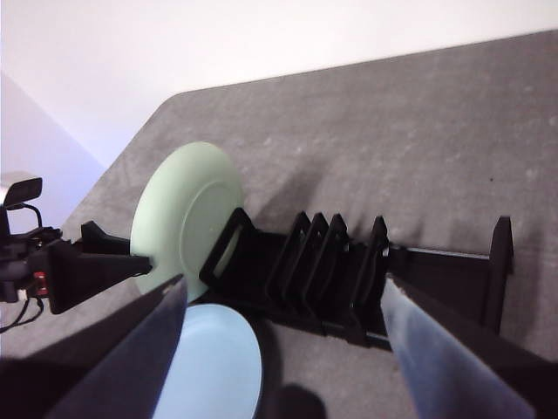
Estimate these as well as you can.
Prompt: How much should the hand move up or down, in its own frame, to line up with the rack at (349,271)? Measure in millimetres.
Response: down 159mm

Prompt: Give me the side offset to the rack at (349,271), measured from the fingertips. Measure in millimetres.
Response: right 74mm

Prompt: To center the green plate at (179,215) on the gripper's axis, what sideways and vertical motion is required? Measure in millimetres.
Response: left 113mm, down 86mm

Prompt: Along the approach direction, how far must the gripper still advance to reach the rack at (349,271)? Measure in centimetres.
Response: approximately 28.0cm

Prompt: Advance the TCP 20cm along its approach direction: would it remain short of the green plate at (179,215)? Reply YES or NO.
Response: YES

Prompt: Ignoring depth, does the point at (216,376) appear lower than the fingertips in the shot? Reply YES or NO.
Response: YES

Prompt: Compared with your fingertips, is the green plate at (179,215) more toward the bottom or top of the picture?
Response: top

